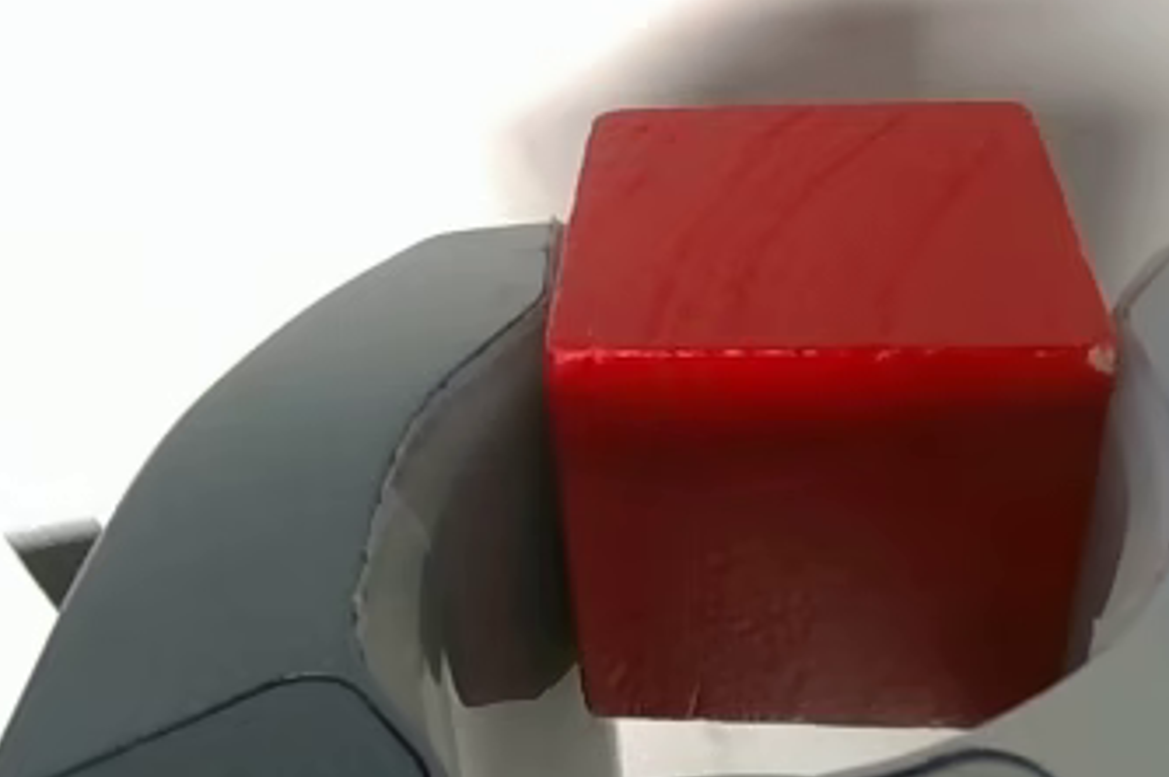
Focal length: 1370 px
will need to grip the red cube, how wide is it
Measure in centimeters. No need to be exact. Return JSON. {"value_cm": 4}
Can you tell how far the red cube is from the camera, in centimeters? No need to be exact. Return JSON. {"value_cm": 10}
